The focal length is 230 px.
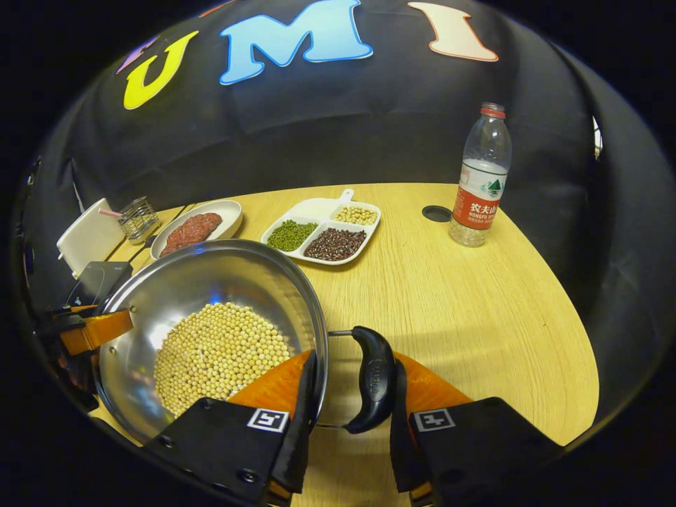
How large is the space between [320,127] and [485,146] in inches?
14.29

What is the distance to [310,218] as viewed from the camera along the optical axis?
366 millimetres

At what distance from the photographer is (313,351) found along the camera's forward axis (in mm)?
135

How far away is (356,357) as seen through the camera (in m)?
0.188

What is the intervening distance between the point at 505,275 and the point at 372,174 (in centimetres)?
38.6

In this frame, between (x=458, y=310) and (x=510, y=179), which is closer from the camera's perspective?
(x=458, y=310)

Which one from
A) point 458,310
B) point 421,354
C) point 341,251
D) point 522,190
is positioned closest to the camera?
point 421,354

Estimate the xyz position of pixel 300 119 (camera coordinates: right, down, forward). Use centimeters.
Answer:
(-8.9, -34.1, 42.2)

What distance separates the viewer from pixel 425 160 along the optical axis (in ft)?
1.500

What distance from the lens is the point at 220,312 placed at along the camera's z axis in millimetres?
230

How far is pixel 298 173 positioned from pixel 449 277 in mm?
437

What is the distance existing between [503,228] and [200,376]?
49.0cm

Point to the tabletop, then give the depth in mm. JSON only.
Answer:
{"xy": [460, 296], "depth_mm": 224}

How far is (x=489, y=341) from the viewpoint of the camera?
169mm

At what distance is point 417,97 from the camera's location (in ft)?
1.166

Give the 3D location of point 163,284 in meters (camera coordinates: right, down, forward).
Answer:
(-0.216, 0.041, 0.217)

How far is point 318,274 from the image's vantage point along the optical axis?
286 mm

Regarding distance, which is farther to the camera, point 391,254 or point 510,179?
point 510,179
